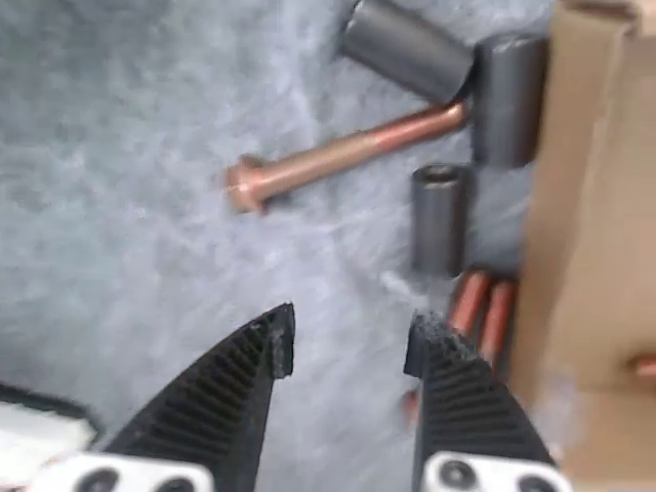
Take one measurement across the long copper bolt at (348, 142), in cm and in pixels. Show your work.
Real size ≈ 7.5 cm
Endpoints: (228, 193), (435, 107)
Apparent size = sqrt((435 - 228)^2 + (193 - 107)^2) = 224 px
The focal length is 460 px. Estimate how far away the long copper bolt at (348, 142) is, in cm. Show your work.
Distance from the camera = focal length * real size / apparent size = 460 * 7.5 / 224 = 15.4 cm
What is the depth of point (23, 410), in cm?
21.5
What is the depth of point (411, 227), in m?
0.169
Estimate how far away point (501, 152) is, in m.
0.146
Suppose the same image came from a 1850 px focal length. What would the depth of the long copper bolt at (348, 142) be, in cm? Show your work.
Distance from the camera = focal length * real size / apparent size = 1850 * 7.5 / 224 = 61.9 cm
